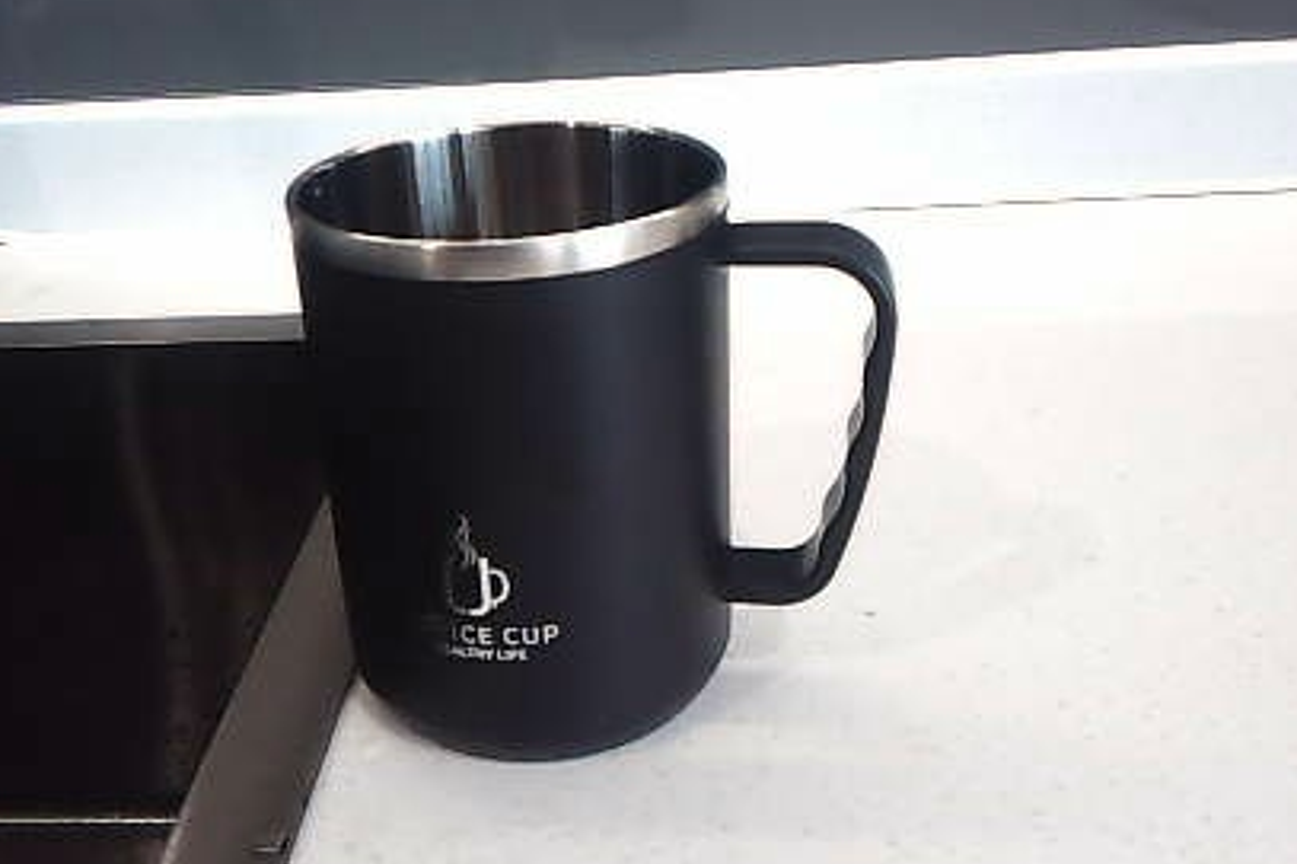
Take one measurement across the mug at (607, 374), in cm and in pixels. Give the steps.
Actual size ≈ 12.5 cm
Endpoints: (570, 124), (660, 723)
Apparent size = sqrt((660 - 570)^2 + (723 - 124)^2) = 606 px
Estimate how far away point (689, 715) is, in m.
0.300
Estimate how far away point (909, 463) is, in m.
0.394
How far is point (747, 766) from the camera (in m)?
0.284
